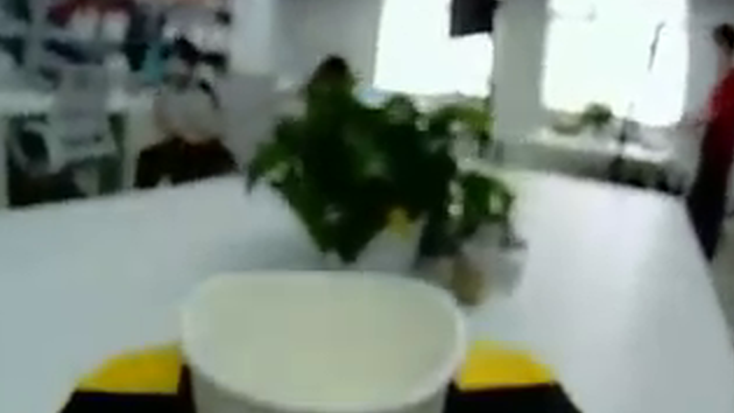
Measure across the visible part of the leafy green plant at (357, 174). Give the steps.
Actual span ≈ 39.2 cm
Edges: (252, 158), (513, 198)
Apparent span = √((513 − 252)² + (198 − 158)²) = 264 px
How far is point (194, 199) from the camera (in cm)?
112.0
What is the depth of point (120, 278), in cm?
66.3
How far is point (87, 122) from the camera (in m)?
2.657
